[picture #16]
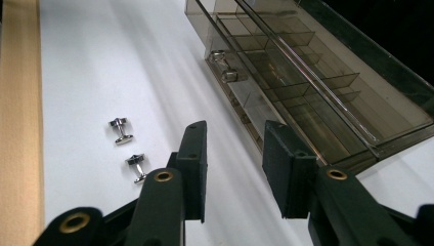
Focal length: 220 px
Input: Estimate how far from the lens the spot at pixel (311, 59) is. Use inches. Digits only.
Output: 11.6
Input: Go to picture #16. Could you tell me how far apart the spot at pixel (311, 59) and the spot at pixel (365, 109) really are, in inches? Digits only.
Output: 3.7
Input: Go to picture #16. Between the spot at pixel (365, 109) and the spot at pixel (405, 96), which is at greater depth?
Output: spot at pixel (365, 109)
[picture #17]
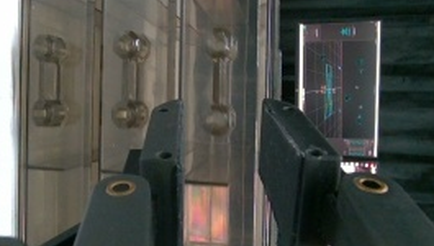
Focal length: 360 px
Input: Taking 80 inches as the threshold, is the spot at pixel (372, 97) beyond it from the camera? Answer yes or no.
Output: no
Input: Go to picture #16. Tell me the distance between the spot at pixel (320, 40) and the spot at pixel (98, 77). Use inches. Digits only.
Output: 10.9
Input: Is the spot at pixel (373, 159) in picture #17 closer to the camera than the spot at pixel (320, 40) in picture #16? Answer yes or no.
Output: no
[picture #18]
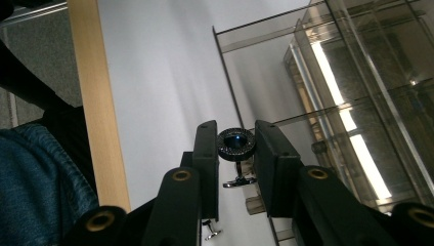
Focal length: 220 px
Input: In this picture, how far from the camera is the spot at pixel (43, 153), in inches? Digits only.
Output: 12.1
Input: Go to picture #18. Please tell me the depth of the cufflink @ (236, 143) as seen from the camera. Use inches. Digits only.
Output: 4.0
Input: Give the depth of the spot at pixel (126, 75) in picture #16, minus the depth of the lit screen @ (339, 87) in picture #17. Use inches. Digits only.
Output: -47.4
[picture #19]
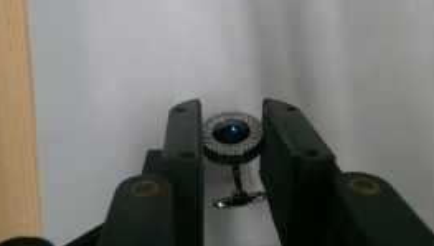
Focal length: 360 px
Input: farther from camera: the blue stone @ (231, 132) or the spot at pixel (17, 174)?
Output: spot at pixel (17, 174)
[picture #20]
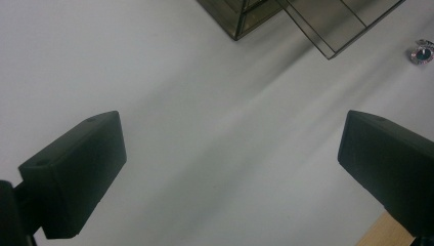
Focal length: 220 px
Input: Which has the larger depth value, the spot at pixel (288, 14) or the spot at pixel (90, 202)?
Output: spot at pixel (288, 14)
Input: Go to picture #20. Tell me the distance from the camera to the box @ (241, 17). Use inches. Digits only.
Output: 7.4
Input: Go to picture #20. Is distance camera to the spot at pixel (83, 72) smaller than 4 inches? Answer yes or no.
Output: no
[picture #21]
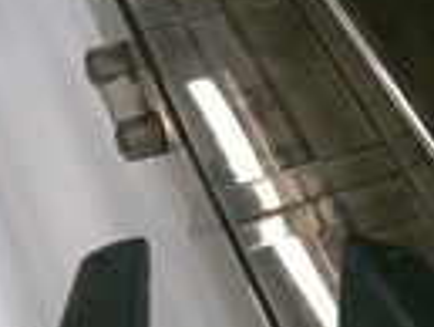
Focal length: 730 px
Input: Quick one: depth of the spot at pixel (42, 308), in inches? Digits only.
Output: 9.6
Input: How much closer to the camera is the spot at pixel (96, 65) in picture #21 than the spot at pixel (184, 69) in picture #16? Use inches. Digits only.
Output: 4.4
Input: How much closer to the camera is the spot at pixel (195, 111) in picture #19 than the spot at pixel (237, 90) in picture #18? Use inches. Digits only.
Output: 6.1
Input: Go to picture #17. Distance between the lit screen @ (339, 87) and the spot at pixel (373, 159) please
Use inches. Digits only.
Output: 12.8
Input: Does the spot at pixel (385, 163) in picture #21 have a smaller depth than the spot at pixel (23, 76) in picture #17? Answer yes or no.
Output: no
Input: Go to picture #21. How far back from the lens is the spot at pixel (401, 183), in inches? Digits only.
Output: 6.8
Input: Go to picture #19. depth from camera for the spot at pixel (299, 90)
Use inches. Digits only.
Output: 4.8
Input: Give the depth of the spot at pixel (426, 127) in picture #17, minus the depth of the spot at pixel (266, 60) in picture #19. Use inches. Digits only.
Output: 63.5
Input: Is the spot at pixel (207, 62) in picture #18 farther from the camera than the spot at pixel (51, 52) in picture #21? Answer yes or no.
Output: no
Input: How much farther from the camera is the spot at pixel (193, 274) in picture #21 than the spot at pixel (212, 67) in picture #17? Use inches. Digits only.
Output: 5.5
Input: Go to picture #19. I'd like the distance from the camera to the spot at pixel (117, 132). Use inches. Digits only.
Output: 4.7
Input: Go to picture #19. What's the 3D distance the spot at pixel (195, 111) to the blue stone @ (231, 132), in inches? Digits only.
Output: 0.4
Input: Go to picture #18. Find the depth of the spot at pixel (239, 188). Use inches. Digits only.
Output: 8.8
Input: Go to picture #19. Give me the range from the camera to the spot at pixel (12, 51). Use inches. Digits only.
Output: 5.4
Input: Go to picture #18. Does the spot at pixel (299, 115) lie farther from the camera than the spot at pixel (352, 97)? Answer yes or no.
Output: yes
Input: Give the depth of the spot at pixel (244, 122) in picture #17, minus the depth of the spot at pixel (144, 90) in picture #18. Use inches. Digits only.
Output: -5.6
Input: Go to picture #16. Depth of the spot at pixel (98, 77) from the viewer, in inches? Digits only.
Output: 10.4
